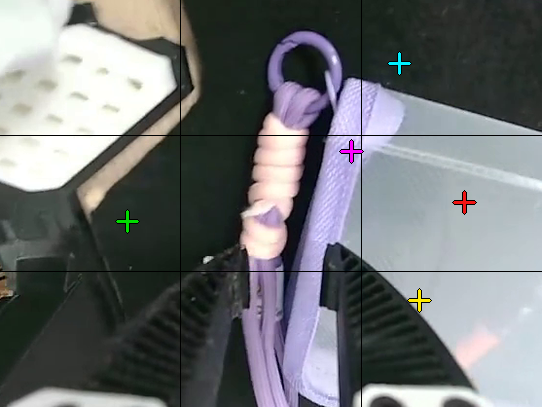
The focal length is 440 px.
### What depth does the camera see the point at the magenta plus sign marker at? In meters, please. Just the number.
0.129

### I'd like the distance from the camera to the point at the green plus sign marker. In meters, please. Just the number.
0.163

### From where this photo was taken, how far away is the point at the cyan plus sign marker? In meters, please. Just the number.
0.135

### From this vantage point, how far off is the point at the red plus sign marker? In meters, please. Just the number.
0.156

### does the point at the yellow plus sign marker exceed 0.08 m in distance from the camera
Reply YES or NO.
YES.

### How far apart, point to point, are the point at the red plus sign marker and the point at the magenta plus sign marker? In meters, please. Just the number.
0.054

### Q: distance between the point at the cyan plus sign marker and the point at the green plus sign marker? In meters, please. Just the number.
0.108

